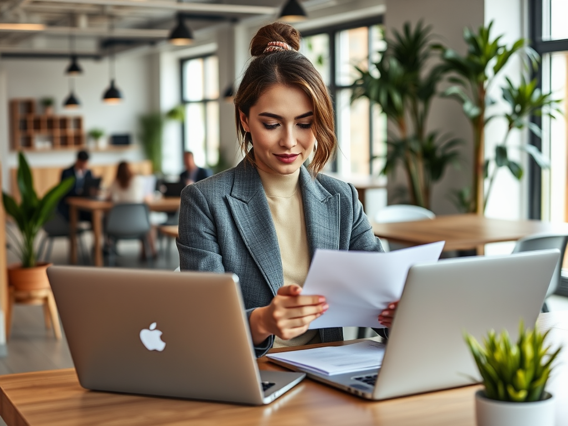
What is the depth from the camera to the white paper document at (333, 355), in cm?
146.6
